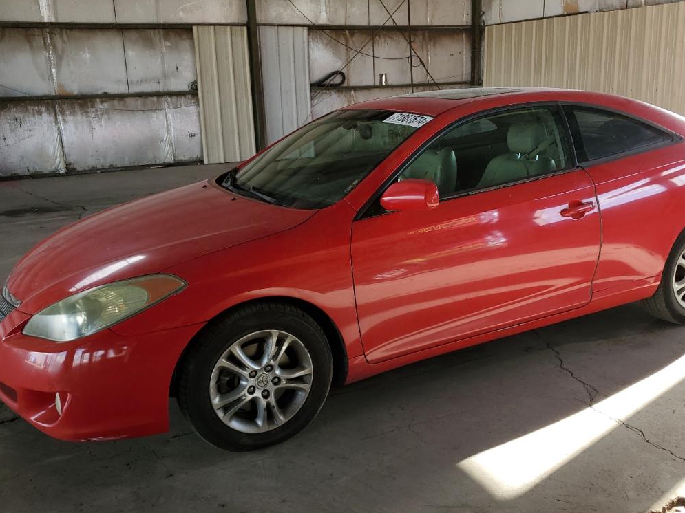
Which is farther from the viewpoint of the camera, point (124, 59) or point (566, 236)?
point (124, 59)

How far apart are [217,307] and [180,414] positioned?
36.1 inches

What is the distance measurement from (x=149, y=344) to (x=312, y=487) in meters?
0.82

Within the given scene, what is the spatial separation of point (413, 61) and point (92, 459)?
43.8 ft

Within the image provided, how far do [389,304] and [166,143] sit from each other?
11.0 metres

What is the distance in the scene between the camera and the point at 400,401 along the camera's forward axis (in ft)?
10.8

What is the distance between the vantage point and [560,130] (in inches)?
139

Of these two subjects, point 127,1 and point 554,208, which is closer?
point 554,208

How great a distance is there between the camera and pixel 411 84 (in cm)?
1501

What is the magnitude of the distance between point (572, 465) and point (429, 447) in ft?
1.89

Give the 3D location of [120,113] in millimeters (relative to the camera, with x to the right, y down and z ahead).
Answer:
(-4005, -2583, 12708)

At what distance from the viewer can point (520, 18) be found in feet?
47.3

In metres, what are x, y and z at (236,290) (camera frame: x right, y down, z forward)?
(-0.41, 0.13, 2.69)

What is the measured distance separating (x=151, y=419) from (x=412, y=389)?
131 centimetres

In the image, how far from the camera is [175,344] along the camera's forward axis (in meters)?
2.63

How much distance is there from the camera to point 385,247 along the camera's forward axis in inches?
116

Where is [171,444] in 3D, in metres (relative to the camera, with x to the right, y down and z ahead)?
(-0.74, 0.81, 3.00)

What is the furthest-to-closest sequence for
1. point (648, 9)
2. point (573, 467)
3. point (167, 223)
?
point (648, 9) > point (167, 223) > point (573, 467)

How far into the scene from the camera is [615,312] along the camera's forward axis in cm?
433

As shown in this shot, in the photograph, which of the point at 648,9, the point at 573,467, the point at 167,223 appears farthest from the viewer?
the point at 648,9

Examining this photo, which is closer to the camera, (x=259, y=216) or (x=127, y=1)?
(x=259, y=216)

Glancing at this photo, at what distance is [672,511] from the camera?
93.7 inches

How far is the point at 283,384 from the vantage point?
9.43 feet
